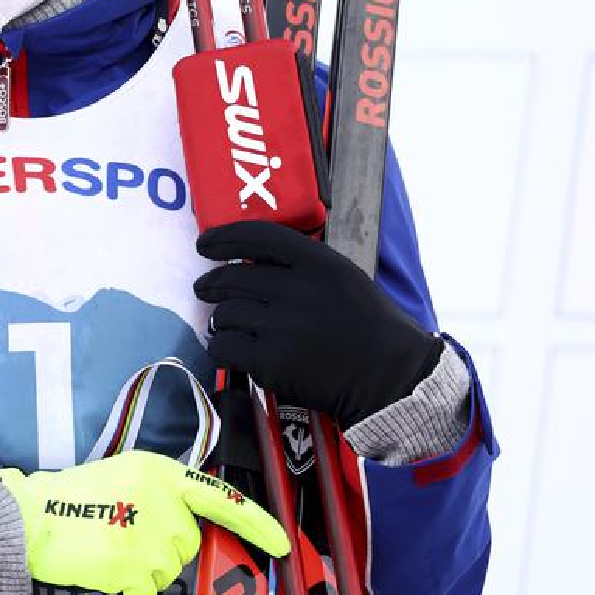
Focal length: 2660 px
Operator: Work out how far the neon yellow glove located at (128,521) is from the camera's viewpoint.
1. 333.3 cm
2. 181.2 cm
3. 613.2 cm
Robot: 2.
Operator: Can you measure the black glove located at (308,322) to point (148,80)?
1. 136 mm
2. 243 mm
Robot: 2.
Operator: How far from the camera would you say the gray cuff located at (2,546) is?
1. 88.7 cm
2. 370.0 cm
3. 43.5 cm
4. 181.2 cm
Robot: 4.
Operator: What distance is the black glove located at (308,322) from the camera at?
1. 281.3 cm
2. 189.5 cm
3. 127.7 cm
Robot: 2.
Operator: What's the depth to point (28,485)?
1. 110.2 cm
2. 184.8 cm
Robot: 2.
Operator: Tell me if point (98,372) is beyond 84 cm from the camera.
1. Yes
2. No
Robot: 1.
